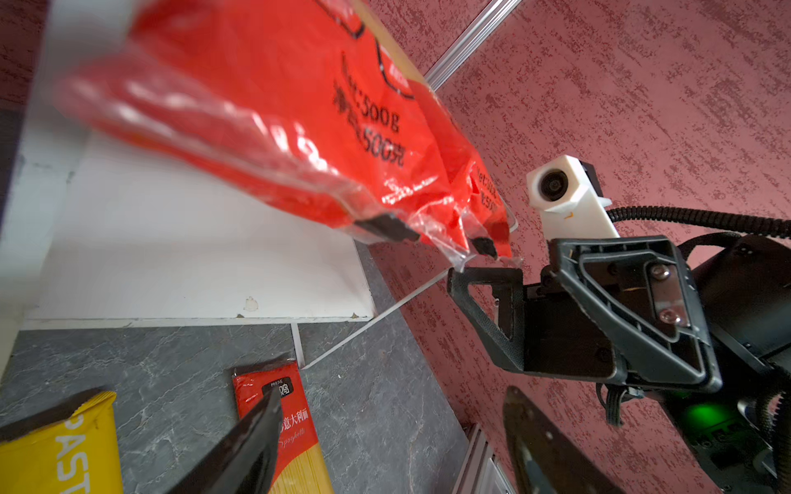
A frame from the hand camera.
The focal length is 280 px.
For the TCP to reach the yellow pasta package at (75, 441), what translation is needed in the TCP frame? Measure in centimeters. Use a full sentence. Answer: Using the gripper's own axes, the move from the fingertips to the yellow pasta package at (75, 441) is 24.7 centimetres left, 13.7 centimetres down and 6.5 centimetres forward.
